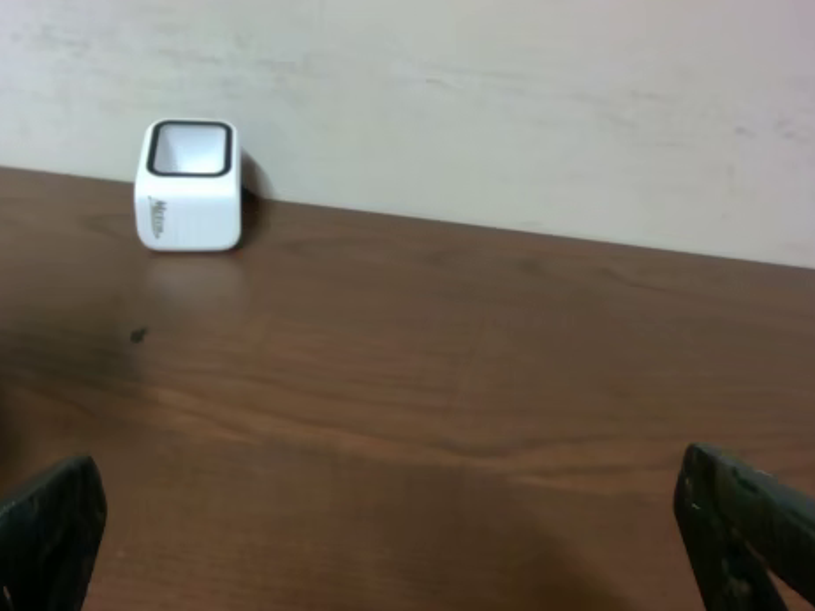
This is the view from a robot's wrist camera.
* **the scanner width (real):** 3 in
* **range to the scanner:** 19 in
